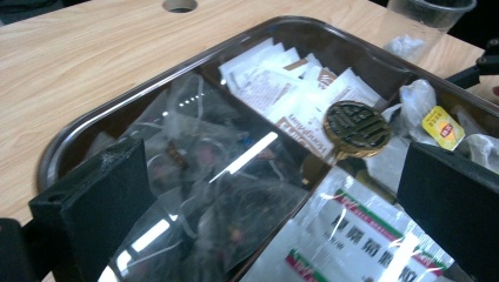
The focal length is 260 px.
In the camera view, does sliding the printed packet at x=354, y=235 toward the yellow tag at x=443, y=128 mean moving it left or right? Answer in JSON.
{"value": "right"}

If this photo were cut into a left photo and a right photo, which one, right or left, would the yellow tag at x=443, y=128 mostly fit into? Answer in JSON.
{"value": "right"}

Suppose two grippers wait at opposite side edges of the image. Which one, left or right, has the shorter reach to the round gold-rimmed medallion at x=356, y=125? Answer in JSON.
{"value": "right"}

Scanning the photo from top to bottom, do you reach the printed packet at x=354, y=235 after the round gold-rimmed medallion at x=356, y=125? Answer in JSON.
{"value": "yes"}

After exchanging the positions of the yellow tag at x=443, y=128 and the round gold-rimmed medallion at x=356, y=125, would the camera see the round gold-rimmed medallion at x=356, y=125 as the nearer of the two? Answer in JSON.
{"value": "no"}

